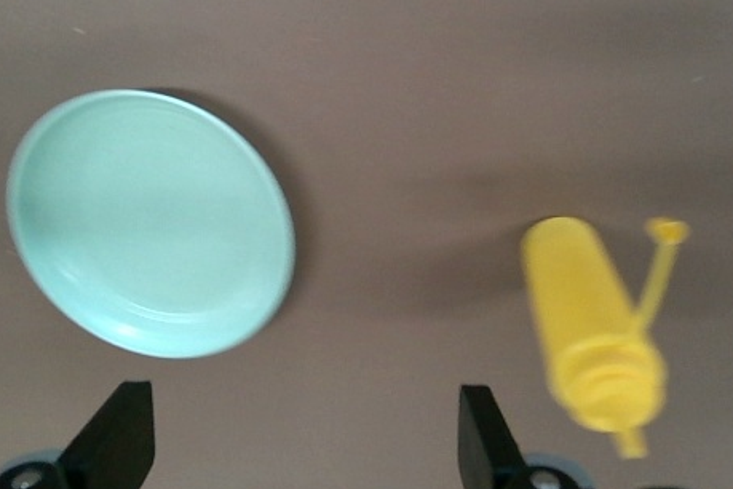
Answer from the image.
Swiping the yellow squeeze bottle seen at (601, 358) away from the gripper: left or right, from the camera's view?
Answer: Right
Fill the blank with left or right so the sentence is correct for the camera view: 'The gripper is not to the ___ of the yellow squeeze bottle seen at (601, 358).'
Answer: Right
